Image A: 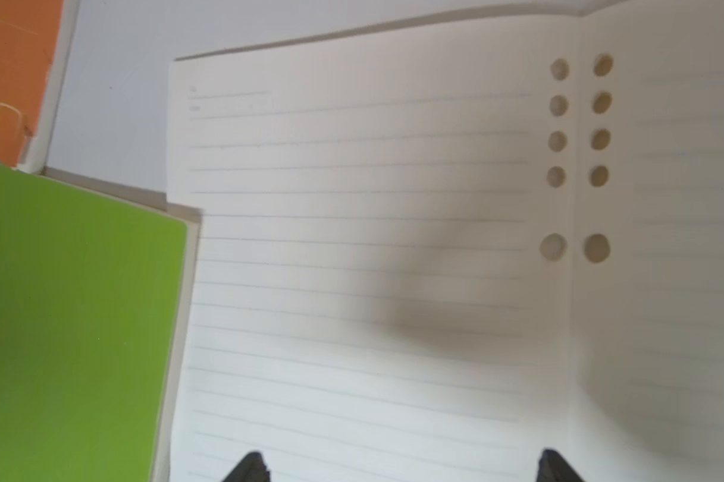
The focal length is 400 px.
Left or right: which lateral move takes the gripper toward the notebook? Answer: Right.
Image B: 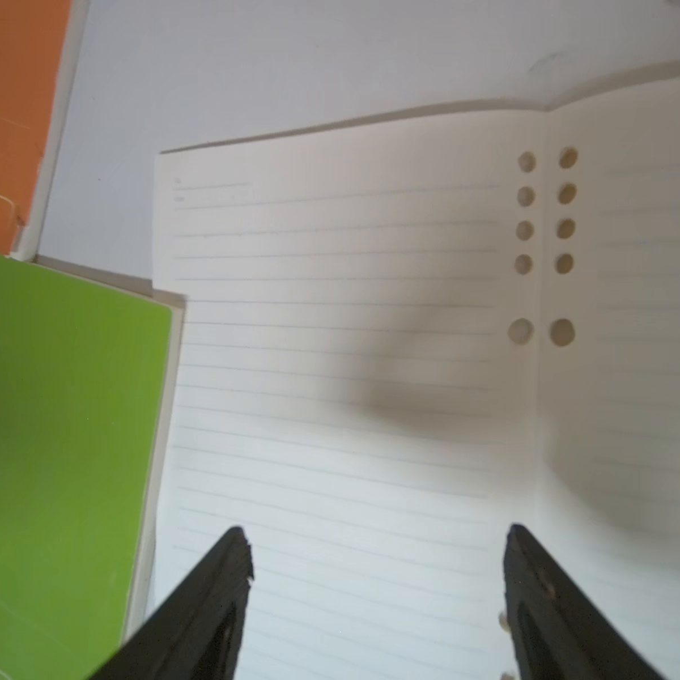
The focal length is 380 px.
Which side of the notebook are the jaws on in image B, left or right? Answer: Left.
